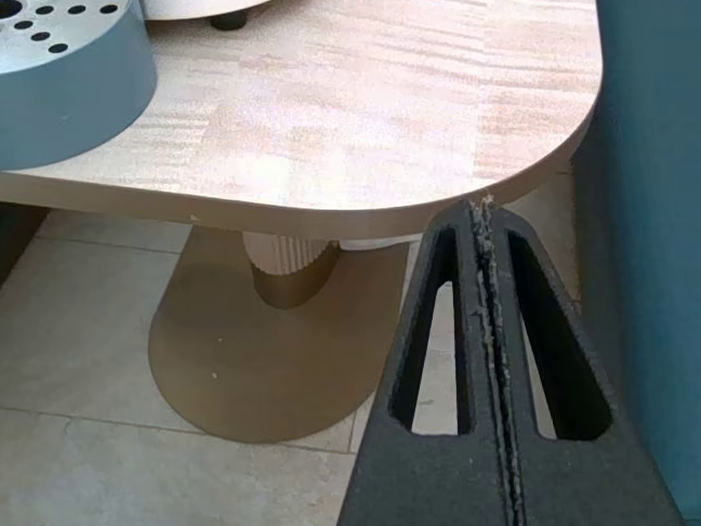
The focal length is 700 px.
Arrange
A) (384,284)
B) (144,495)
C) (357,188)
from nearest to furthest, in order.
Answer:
(357,188) → (144,495) → (384,284)

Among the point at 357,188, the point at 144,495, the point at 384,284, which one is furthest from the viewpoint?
the point at 384,284

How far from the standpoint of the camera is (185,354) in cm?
103.2

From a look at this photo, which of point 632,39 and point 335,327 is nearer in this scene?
point 632,39

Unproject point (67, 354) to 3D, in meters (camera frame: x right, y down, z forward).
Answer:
(-0.408, 0.132, 1.045)

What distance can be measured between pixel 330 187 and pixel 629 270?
1.331 feet

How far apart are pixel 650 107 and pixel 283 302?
1.965 feet

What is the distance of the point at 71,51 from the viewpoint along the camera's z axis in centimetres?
29.5

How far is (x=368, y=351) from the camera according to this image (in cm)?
102.0

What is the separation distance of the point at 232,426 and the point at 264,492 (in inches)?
4.11

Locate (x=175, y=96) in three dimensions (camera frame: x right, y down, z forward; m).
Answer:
(-0.085, -0.082, 0.350)

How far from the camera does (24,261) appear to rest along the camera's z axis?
1161 millimetres

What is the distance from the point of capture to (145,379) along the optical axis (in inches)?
39.86

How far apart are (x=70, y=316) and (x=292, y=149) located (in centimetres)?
87.0

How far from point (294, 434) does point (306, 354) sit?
12.5 cm

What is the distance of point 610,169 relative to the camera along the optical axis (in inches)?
27.36

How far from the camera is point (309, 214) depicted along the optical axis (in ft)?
0.992

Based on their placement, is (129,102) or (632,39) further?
(632,39)

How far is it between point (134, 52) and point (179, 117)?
0.035 metres

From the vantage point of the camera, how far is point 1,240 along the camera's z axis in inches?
43.11

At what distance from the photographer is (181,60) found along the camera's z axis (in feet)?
1.216

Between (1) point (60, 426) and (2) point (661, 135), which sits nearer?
(2) point (661, 135)

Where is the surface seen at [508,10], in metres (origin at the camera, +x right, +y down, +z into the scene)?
(0.090, -0.143, 0.384)
